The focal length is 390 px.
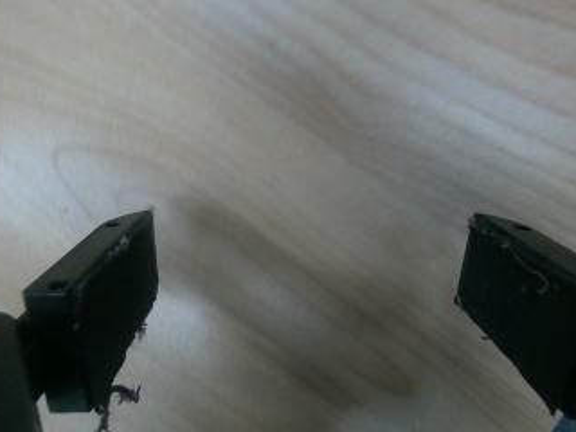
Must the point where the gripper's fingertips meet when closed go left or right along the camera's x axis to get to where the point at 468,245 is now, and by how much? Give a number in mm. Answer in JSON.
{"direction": "right", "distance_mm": 38}

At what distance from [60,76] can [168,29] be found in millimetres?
34

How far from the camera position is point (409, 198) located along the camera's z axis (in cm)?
11.6

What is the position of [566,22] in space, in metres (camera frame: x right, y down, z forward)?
(0.081, -0.056, 0.117)

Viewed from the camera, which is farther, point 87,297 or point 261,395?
point 261,395

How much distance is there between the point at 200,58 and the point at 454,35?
74mm

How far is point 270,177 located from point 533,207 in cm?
7.9

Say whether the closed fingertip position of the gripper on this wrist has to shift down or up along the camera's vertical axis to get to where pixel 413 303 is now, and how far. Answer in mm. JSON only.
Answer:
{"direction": "down", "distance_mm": 19}

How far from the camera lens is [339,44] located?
113 mm

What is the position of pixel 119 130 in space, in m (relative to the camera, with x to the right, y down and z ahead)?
(-0.048, -0.025, 0.110)

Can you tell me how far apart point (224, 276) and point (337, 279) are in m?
0.033

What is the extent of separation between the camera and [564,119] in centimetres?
11.8

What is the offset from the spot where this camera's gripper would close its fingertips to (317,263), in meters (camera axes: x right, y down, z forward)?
(0.005, 0.008, 0.003)

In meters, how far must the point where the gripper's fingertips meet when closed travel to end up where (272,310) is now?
0.023

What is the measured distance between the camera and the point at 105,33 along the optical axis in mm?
109

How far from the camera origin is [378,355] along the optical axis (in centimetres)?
11.8

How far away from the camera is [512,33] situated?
0.116 meters

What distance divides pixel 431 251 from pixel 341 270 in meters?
0.027

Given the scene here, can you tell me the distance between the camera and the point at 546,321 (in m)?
0.071

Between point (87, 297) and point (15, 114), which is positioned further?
point (15, 114)

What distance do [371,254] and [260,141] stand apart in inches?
1.83

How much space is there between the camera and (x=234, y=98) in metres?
0.112

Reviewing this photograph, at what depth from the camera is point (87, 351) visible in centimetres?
6.3

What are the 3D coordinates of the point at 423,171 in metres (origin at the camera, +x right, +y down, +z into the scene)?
(0.040, -0.013, 0.116)
